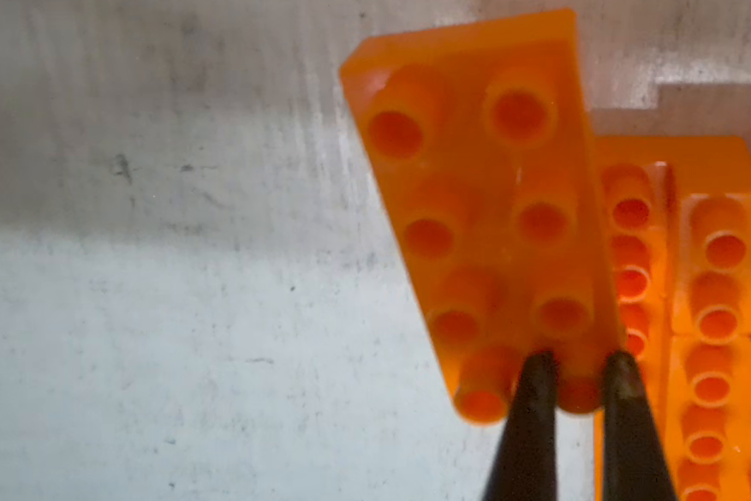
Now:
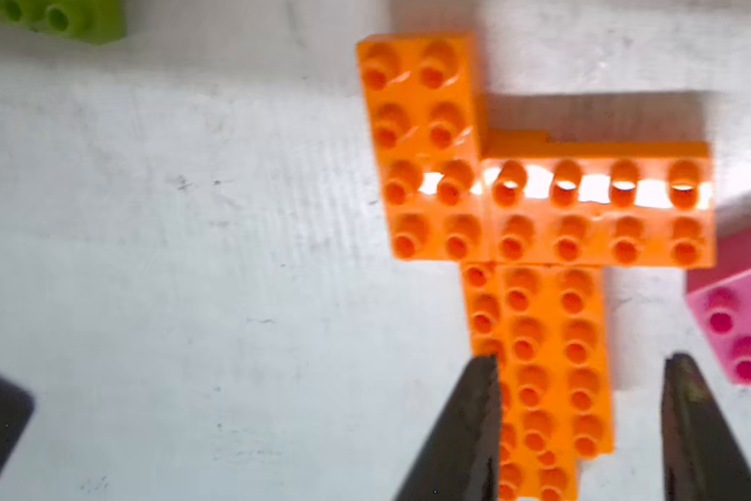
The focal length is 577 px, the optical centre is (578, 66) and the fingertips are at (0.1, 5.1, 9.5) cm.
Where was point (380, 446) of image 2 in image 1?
out of view
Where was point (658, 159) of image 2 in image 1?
out of view
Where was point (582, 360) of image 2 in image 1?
out of view
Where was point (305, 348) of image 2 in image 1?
[317, 394]
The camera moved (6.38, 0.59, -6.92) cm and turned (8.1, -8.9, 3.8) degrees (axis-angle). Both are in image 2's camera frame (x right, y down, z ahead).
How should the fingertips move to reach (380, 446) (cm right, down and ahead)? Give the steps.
In image 1: out of view, so can't triangulate
Depth ~ 21.7 cm
Right of the camera ~ -7.5 cm
Down from the camera ~ 13.4 cm
From the fingertips = (right, down, depth) - fingertips = (-7.5, 13.4, 21.7) - (0.1, 5.1, 9.5) = (-7.6, 8.3, 12.2) cm
Between the fingers? no
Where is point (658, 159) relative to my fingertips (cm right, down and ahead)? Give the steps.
In image 1: out of view, so can't triangulate
Depth ~ 15.2 cm
Right of the camera ~ 2.1 cm
Down from the camera ~ 2.3 cm
From the fingertips = (right, down, depth) - fingertips = (2.1, 2.3, 15.2) - (0.1, 5.1, 9.5) = (2.0, -2.8, 5.7) cm
Between the fingers? no
